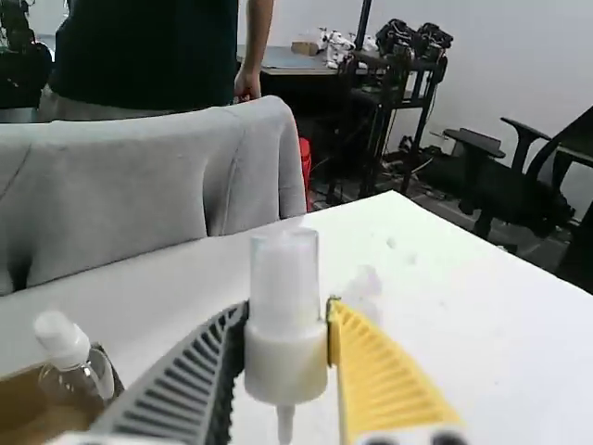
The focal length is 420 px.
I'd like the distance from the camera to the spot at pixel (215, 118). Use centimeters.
50.3
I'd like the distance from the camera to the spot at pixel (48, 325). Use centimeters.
23.2
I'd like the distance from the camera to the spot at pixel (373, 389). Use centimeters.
8.9
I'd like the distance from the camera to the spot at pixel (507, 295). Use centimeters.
53.7
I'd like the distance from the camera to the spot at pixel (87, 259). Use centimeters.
47.3
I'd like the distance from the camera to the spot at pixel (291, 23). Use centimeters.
272.5
